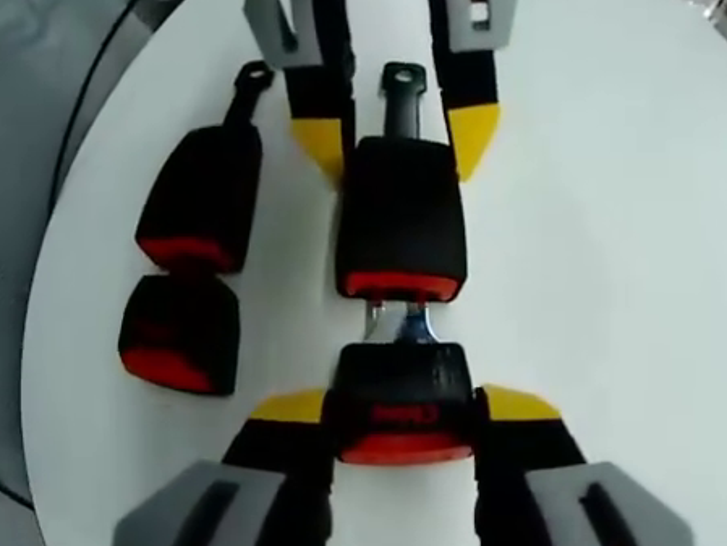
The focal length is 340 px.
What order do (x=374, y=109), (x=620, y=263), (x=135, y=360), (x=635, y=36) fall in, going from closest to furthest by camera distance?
1. (x=135, y=360)
2. (x=620, y=263)
3. (x=374, y=109)
4. (x=635, y=36)

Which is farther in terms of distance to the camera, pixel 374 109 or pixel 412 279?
pixel 374 109

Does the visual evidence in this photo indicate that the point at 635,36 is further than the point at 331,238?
Yes

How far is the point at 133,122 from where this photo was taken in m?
0.194

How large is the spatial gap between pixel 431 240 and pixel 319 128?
0.063 meters

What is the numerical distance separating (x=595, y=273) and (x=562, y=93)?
0.472ft

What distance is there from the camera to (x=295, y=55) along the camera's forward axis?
104 mm

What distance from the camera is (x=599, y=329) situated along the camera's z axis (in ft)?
0.463

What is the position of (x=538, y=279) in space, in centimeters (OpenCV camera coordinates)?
(8.4, 0.5, 15.1)

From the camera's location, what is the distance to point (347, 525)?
0.384 ft

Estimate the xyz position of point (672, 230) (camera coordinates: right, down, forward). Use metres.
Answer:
(0.205, -0.022, 0.158)

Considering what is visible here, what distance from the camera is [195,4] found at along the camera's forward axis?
10.11 inches

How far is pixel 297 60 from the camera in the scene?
10.6 centimetres

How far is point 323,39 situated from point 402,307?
0.108 m

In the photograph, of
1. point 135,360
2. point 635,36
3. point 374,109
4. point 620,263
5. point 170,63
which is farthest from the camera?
point 635,36

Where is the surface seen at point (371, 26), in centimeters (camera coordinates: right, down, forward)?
(0.3, -19.4, 22.1)

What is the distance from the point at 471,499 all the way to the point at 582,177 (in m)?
0.186

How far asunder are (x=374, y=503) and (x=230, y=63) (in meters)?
0.286

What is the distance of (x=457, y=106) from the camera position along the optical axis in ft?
0.367

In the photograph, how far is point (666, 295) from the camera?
5.68 inches

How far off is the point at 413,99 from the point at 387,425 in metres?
0.172

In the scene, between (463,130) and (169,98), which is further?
(169,98)

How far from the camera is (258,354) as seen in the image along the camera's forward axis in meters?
0.142
